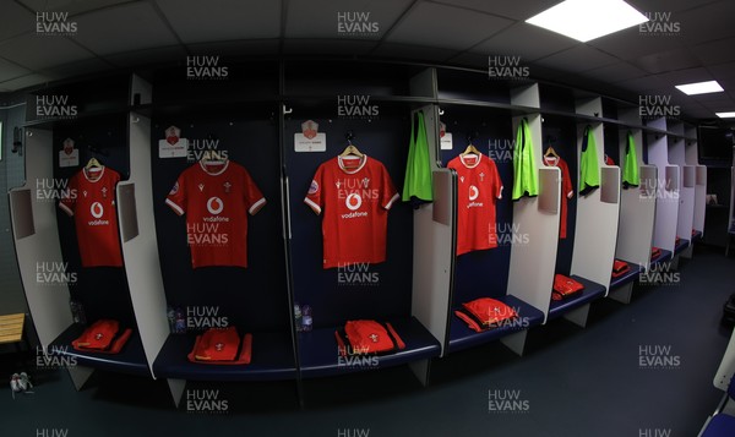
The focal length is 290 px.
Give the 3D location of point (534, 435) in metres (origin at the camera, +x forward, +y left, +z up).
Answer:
(1.73, -1.00, -1.29)

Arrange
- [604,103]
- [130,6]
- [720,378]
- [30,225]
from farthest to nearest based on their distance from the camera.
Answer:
[604,103]
[30,225]
[720,378]
[130,6]

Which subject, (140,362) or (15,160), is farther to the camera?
(15,160)

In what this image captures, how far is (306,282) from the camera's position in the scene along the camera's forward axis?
2.21 meters

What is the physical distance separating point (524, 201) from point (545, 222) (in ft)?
0.82

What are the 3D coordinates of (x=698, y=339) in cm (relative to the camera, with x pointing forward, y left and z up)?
(266, -304, -111)

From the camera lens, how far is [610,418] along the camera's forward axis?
1.84m

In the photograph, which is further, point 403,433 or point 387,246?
point 387,246

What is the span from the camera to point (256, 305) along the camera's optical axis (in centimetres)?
223

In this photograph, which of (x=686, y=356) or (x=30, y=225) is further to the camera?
(x=686, y=356)

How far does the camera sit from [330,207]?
2064 mm

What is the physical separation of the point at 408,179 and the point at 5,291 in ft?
11.9

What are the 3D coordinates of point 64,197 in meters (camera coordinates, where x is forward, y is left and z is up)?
(2.17, 2.27, 0.16)

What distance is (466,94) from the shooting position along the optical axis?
2361 mm

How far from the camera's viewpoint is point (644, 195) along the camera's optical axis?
10.9 ft

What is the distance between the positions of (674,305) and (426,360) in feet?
10.8

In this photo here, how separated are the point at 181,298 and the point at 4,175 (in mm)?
1999

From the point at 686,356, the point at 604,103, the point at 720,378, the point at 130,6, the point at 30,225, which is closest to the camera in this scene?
the point at 130,6

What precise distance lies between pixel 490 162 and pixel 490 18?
1.07 meters

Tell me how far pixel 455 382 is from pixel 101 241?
2800 millimetres

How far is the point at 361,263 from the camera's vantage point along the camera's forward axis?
221 cm

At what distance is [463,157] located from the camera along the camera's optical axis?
2.33 m

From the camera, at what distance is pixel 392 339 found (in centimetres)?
201
